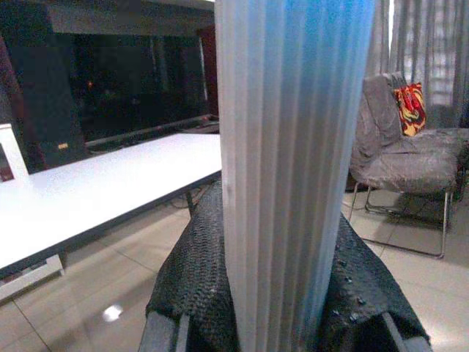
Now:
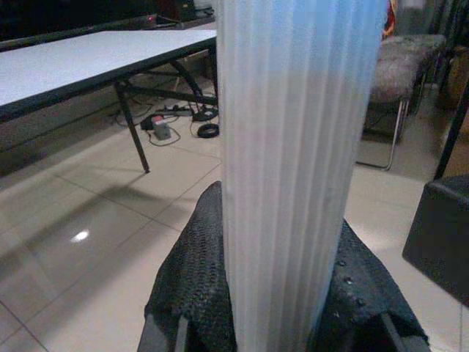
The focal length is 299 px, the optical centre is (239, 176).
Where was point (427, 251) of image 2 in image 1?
out of view
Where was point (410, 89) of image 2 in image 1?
[452, 181]
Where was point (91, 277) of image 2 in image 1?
out of view
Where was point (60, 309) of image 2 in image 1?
out of view
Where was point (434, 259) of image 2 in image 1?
out of view
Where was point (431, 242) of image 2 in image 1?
out of view
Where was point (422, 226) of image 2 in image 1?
out of view
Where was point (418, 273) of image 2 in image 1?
out of view
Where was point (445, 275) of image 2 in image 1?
out of view
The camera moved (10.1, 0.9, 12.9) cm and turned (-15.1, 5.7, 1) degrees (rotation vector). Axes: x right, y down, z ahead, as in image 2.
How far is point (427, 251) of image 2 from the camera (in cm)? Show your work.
Same point in image 1: out of view, so can't triangulate
Depth ≈ 86.8 cm
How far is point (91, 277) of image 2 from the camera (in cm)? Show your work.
Same point in image 1: out of view, so can't triangulate
Depth ≈ 100.2 cm
